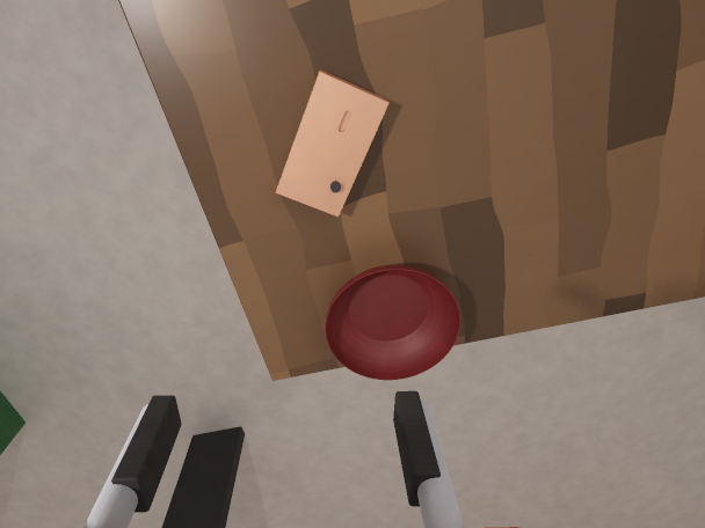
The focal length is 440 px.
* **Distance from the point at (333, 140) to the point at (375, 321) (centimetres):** 24
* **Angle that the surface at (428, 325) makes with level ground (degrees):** 35
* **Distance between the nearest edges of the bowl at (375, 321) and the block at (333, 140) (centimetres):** 7
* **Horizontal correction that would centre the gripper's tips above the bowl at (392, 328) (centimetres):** 22
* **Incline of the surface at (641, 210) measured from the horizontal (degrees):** 0
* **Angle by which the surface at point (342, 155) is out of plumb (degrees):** 90
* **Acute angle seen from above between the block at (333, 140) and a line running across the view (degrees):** 66
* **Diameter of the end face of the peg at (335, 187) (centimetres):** 1
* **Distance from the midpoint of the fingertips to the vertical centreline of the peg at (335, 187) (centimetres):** 4
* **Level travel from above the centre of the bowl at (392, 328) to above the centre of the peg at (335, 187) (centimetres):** 18
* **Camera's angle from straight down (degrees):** 27
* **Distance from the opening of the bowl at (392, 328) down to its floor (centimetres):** 4
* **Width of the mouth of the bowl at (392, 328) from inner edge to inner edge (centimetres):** 16
